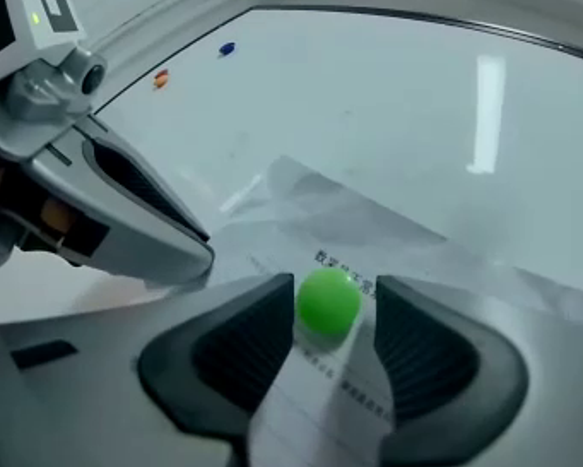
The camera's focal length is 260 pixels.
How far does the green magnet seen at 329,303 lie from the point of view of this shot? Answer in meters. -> 0.114m
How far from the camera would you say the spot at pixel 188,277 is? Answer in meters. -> 0.154m
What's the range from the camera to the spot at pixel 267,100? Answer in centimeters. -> 23.3cm
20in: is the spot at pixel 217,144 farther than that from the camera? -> Nope
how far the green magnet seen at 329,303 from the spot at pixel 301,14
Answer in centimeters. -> 43.4cm
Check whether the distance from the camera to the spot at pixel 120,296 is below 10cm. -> Nope
